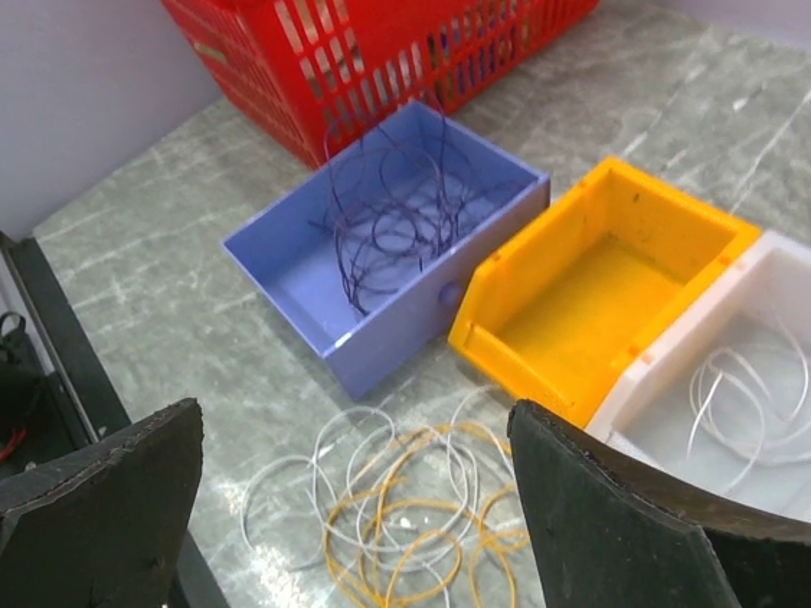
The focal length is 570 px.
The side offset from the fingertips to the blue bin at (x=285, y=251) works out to 8 centimetres left.
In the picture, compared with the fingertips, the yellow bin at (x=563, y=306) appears higher.
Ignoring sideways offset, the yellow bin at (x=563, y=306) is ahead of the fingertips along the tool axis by 23 centimetres.
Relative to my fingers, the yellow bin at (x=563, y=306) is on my right.
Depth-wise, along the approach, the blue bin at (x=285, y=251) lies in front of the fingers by 33 centimetres.
